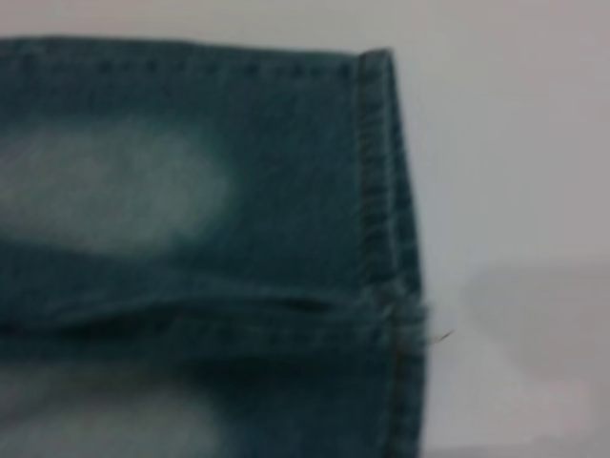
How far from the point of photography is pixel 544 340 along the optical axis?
259mm

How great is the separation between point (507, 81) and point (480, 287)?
128 mm

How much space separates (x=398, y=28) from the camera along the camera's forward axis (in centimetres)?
35.5

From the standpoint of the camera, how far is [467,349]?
0.259 m

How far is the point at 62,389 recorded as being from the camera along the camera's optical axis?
0.259m

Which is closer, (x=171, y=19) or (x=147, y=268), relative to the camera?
(x=147, y=268)

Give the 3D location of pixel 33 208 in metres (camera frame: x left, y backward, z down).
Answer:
(0.147, -0.309, -0.011)

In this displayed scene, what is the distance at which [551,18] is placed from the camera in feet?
1.140

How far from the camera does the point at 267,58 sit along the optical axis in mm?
348

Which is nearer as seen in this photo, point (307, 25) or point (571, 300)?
point (571, 300)

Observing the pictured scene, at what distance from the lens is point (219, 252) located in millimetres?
289

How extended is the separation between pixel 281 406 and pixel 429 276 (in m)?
0.092

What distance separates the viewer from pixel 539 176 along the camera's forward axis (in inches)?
11.73

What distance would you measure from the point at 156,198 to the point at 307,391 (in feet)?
0.428

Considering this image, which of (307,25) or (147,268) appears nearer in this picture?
(147,268)

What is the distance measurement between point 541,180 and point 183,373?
0.655 feet

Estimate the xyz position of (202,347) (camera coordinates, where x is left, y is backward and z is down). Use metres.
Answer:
(0.046, -0.244, 0.050)

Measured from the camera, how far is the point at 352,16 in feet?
1.189

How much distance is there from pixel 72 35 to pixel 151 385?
23.9cm

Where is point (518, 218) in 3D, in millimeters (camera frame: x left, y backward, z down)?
(-103, -288, -6)

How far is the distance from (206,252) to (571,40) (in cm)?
24.2
